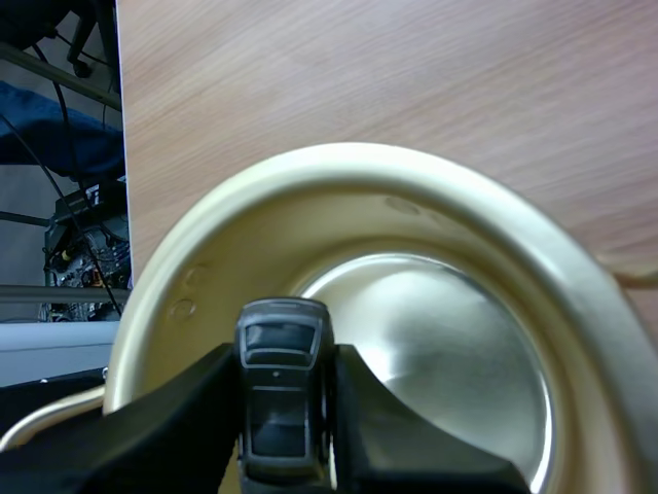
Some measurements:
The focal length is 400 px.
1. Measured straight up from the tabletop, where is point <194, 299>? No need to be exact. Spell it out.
five centimetres
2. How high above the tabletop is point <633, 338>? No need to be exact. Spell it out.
six centimetres
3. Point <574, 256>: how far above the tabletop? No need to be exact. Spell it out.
seven centimetres
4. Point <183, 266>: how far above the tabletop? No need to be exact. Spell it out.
seven centimetres
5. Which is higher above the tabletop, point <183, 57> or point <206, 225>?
point <206, 225>
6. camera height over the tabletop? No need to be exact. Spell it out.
sixteen centimetres
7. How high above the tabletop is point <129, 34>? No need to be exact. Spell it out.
zero centimetres
